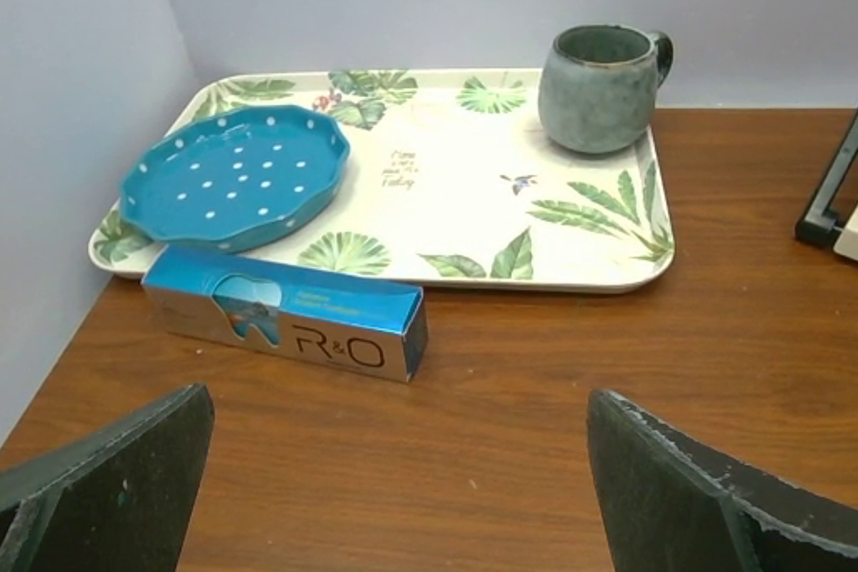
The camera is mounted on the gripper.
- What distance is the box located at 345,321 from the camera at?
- 38.9 cm
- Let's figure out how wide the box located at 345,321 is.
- 5.9 cm
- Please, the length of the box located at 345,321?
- 19.3 cm
